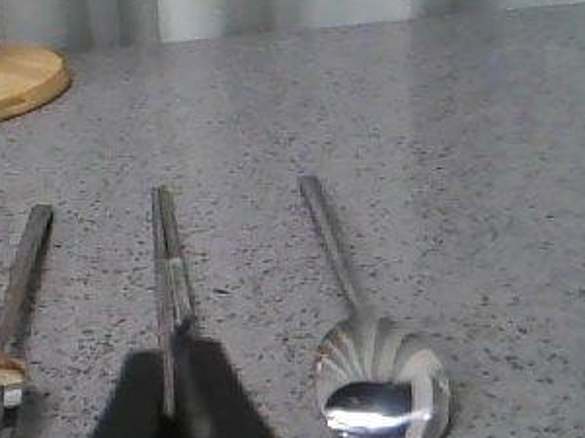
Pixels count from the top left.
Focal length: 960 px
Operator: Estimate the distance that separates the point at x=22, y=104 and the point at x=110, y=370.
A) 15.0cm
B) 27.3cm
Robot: B
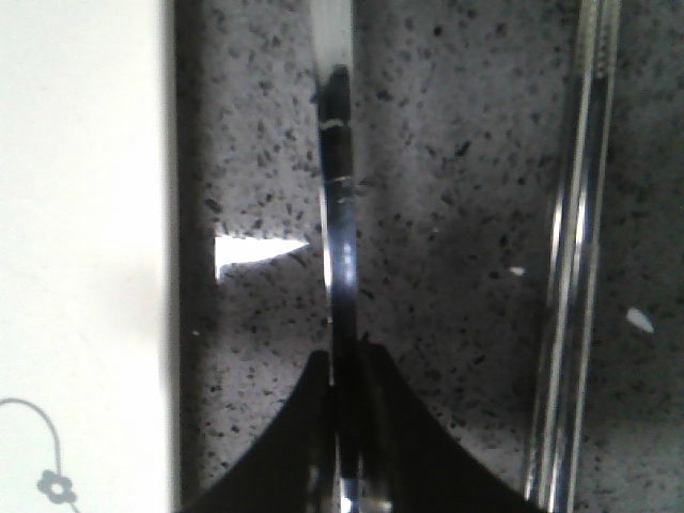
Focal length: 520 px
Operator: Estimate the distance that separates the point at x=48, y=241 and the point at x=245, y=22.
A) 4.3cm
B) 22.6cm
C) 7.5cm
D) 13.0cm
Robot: C
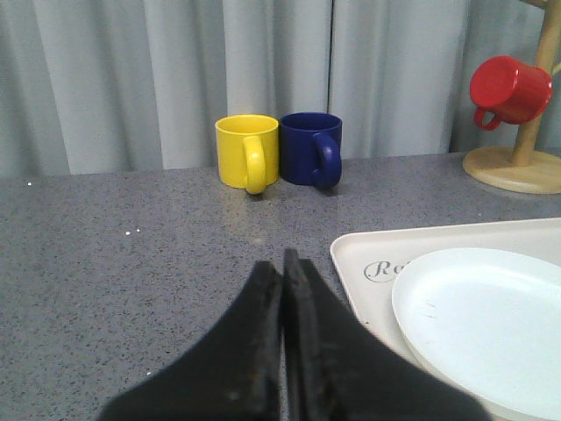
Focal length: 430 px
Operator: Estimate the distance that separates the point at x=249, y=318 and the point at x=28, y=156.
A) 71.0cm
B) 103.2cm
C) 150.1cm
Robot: A
